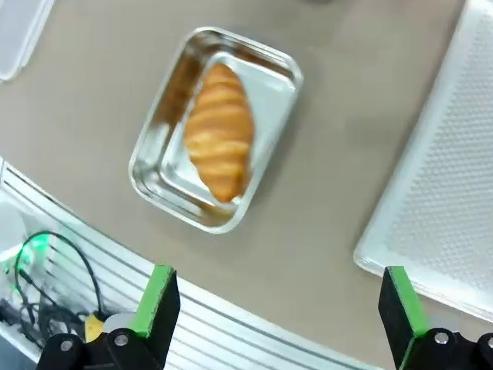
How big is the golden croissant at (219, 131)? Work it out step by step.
Physical size ≈ 12.9 cm
Edges: (210, 191), (229, 68)
Size in the image = √((229 - 210)² + (191 - 68)²) = 124 px
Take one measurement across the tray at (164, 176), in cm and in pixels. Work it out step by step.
Physical size ≈ 18.8 cm
Edges: (174, 215), (252, 40)
Size in the image = √((252 - 174)² + (215 - 40)²) = 192 px
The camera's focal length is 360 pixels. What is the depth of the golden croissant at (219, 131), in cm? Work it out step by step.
Depth = focal length × physical size / size in the image = 360 × 12.9 / 124 = 37.5 cm
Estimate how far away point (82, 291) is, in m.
0.587
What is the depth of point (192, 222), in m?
0.343
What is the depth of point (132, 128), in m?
0.409
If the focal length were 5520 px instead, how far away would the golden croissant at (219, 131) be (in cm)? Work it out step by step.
Depth = focal length × physical size / size in the image = 5520 × 12.9 / 124 = 574.3 cm
